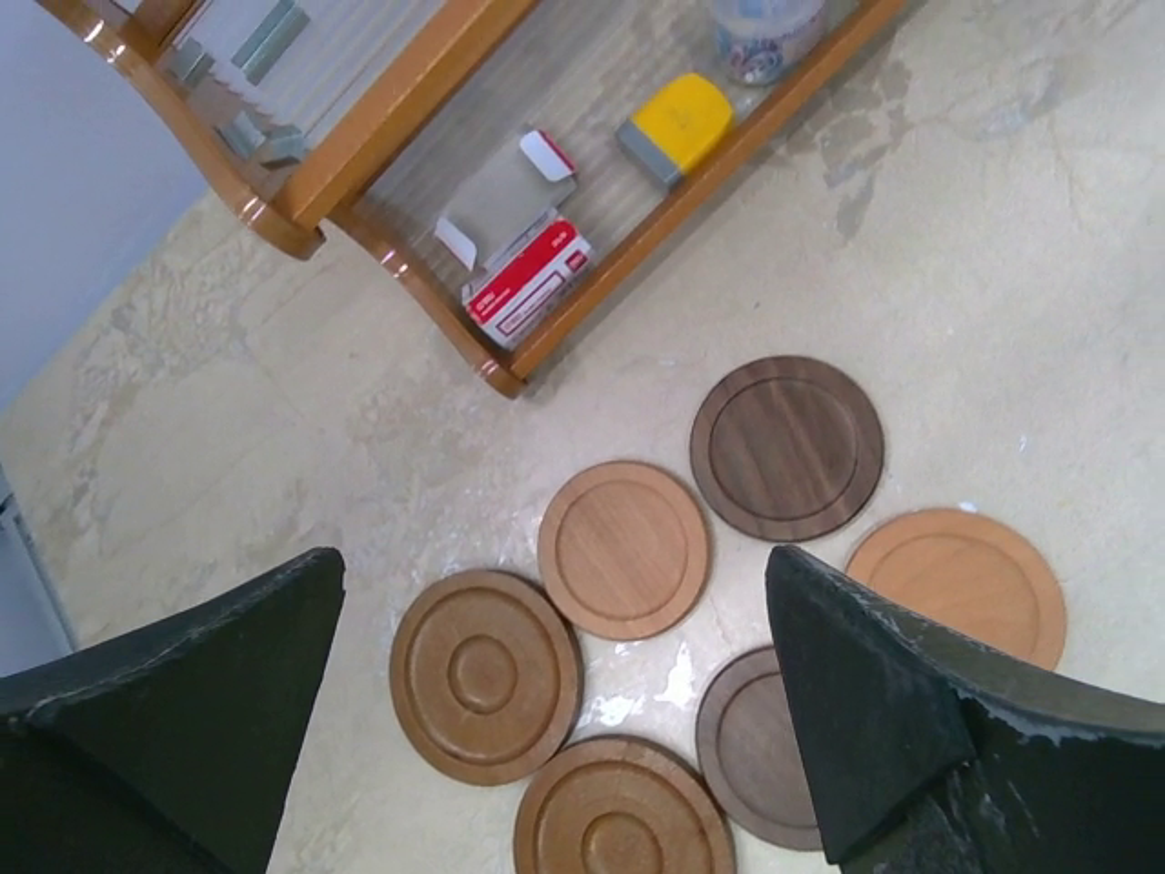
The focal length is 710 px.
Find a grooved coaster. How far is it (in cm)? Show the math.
Position in the image: (486, 665)
Edge pixels: (412, 606), (556, 750)
Apparent size = √((556 − 412)² + (750 − 606)²) = 204 px
Real size ≈ 10.8 cm
Depth = focal length × real size / apparent size = 710 × 10.8 / 204 = 37.6 cm
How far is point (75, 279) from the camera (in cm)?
50.0
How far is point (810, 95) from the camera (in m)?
0.36
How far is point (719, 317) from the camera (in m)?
0.36
